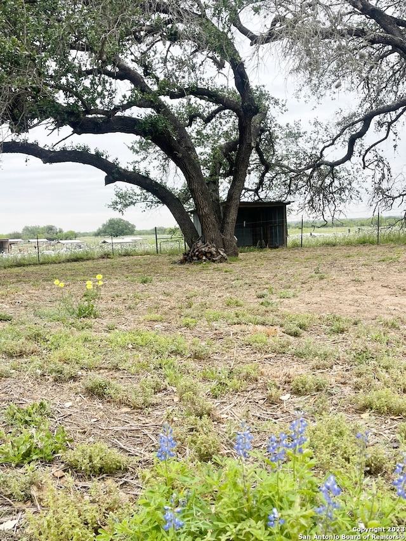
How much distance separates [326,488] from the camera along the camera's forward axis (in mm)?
1223

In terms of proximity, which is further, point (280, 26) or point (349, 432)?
point (280, 26)

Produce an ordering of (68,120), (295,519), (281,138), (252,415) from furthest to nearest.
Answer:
(281,138) → (68,120) → (252,415) → (295,519)

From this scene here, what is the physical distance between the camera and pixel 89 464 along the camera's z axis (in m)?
2.06

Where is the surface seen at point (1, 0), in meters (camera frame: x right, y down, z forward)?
(-3.96, -5.32, 8.05)

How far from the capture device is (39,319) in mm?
5113

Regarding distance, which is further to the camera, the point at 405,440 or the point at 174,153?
the point at 174,153

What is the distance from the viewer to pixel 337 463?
1.96 meters

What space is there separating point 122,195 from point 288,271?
1064 centimetres

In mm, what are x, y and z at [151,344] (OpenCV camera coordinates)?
(-488, 710, 3912)

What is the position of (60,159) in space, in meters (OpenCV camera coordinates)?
(-4.21, -3.28, 12.10)

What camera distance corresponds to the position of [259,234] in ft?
68.5

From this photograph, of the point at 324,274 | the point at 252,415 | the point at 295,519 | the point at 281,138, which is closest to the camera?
the point at 295,519

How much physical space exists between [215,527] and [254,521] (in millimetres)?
133

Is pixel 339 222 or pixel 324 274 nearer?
pixel 324 274

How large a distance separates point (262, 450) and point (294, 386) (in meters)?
0.84

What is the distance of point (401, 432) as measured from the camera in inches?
88.7

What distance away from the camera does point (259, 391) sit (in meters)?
2.94

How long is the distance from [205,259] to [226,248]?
1.37m

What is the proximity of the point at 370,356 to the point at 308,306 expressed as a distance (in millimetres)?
2128

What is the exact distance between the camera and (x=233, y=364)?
11.3 feet

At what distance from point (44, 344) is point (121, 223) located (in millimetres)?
56690

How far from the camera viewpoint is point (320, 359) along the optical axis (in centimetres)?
340
